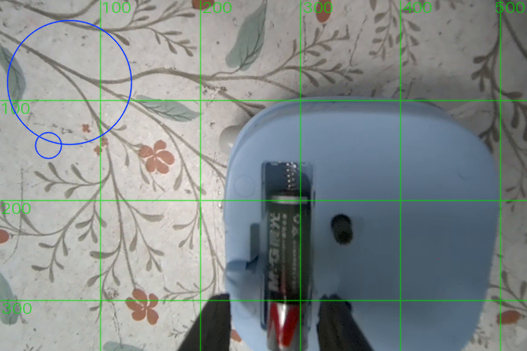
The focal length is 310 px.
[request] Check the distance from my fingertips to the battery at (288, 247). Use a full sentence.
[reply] The straight-line distance between the gripper tips and the battery at (288, 247) is 1.8 centimeters.
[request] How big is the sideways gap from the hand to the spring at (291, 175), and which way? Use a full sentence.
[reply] Measured sideways from the fingers, the position of the spring at (291, 175) is 0.4 centimeters to the right.
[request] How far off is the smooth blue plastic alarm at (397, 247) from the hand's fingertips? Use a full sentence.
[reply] Measured at the fingertips, my distance to the smooth blue plastic alarm at (397, 247) is 4.2 centimeters.
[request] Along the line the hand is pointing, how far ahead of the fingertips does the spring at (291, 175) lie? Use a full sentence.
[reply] The remaining forward travel before the fingers are even with the spring at (291, 175) is 2.1 centimeters.
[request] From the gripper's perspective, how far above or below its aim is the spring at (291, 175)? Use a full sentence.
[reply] The gripper's vertical error to the spring at (291, 175), expressed in its own frame, is 3.4 centimeters up.
